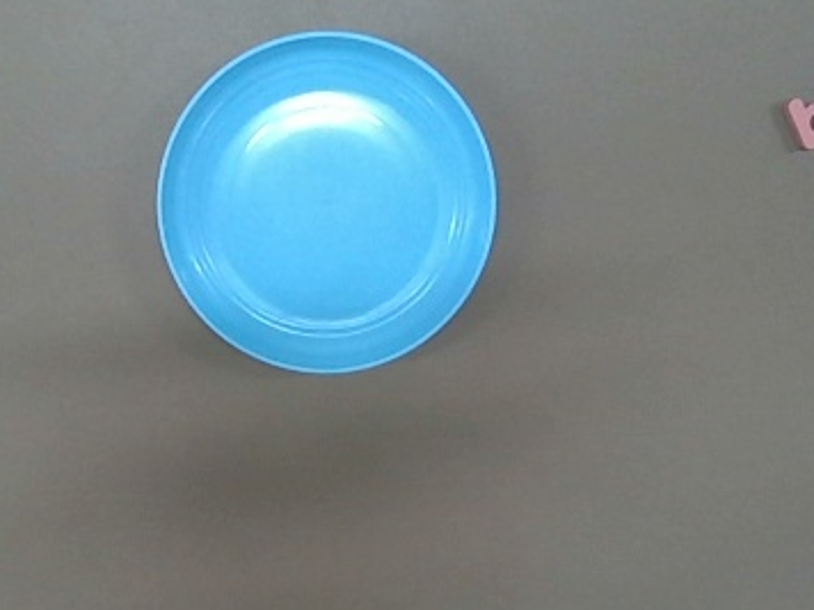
Edge to edge, the blue plate at (325, 172) spans 0.20 metres.
The range from the camera to the blue plate at (325, 172) is 0.53 metres.
